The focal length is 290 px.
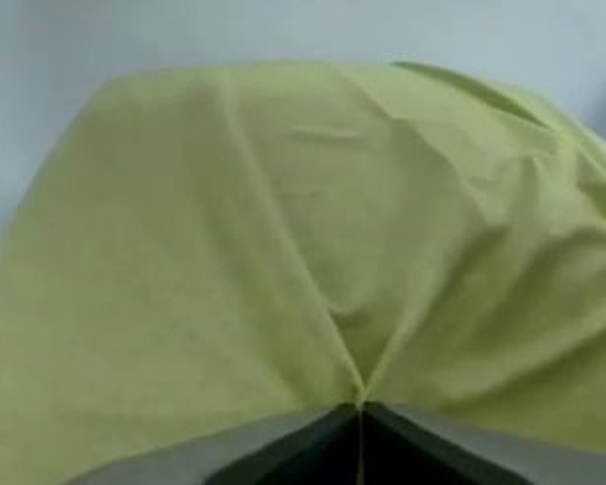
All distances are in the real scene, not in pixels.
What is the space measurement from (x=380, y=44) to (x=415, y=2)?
0.104 m

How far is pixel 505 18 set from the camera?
467 millimetres

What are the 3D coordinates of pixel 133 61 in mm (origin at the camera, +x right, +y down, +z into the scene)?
(-299, -309, 456)

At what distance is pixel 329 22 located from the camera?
469 millimetres

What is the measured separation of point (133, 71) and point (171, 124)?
1.020 ft

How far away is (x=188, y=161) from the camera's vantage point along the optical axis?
239 millimetres

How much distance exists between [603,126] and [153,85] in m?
1.339

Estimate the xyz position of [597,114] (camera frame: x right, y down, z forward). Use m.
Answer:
(0.974, -0.478, 0.673)

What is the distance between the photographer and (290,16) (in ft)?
1.489

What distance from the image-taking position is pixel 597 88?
600mm

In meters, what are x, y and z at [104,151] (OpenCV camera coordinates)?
(-0.179, -0.082, 0.248)

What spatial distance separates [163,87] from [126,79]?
84 millimetres

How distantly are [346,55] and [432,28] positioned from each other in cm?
18.6

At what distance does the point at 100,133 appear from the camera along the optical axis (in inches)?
10.63

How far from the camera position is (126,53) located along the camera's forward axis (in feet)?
1.452

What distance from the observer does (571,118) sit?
0.404 meters

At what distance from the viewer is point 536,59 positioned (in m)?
0.538

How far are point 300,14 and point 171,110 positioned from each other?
1.052 feet
